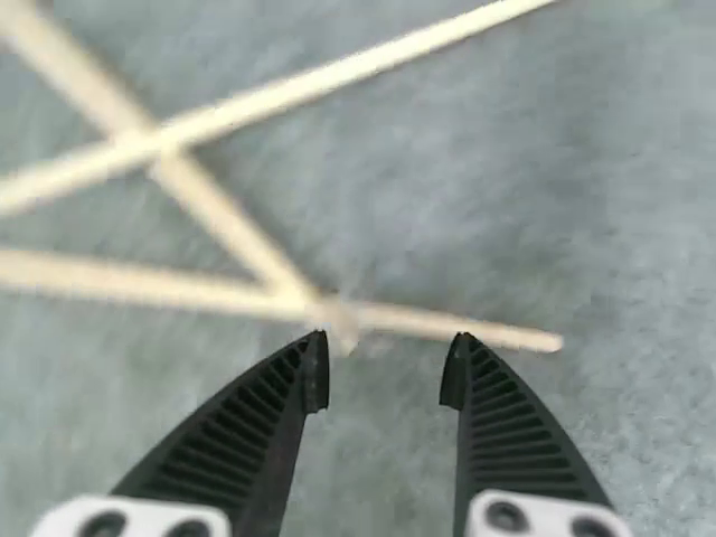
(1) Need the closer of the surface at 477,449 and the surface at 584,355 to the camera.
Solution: the surface at 477,449
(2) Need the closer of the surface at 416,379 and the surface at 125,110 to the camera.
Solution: the surface at 125,110
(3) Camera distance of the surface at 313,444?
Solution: 16.4 centimeters
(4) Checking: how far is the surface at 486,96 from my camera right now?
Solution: 15.8 centimeters
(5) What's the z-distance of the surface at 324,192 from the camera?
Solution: 15.0 centimeters
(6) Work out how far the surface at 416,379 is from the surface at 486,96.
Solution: 9.4 centimeters
